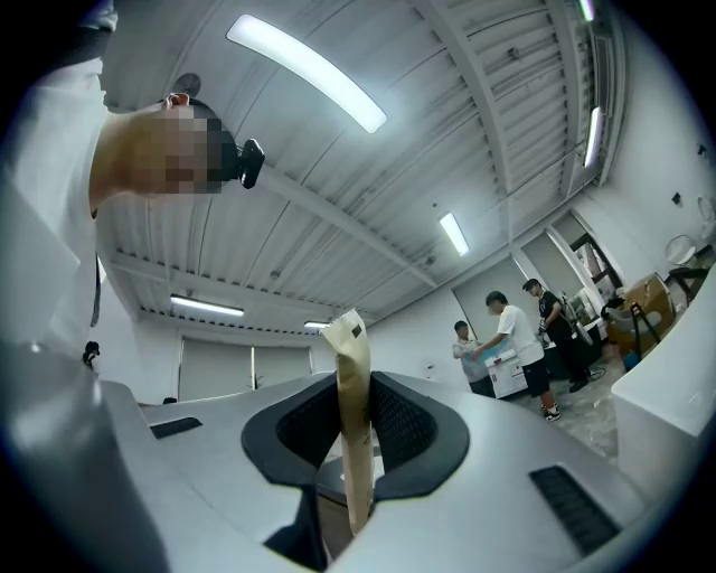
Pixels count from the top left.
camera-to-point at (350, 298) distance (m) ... 3.61
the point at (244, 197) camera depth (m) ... 1.37
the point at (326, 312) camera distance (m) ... 3.55
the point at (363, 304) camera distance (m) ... 4.03
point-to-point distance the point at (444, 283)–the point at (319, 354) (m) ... 4.05
